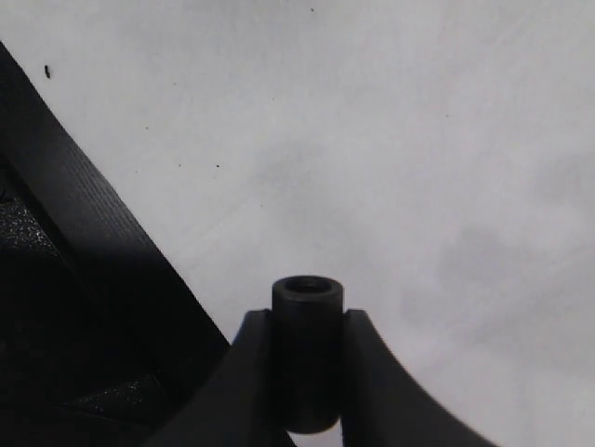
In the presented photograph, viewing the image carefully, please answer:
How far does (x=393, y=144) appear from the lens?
265 millimetres

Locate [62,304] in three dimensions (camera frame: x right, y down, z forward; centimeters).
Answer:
(-14.8, 6.2, 28.6)

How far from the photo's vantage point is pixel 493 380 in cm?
27.2

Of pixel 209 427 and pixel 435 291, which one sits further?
pixel 435 291

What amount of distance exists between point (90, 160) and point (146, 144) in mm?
36

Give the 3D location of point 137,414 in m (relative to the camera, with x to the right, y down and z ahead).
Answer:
(-0.103, 0.131, 0.289)

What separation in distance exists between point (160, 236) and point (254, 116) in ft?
0.30

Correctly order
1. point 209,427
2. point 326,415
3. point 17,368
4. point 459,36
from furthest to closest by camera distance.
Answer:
1. point 17,368
2. point 459,36
3. point 326,415
4. point 209,427

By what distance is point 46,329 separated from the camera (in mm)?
288

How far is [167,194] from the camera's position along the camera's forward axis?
11.02 inches

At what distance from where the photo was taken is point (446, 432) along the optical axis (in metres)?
0.07

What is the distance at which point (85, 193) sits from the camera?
0.28m

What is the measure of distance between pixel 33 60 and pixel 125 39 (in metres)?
0.06

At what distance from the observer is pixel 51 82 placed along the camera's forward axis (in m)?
0.28

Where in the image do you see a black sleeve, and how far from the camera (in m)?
(309, 353), 0.105 m

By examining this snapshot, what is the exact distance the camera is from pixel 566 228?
26.1cm

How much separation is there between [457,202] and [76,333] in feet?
0.80

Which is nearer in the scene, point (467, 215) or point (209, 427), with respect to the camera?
point (209, 427)
